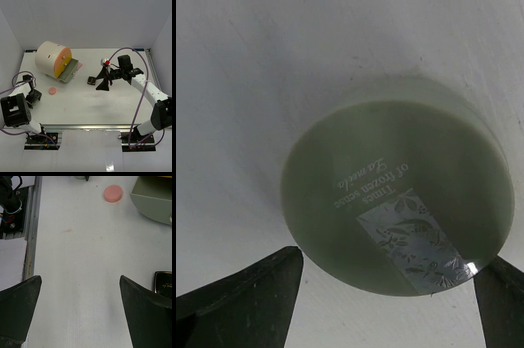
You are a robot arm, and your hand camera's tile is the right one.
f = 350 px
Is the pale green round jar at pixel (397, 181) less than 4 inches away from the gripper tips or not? yes
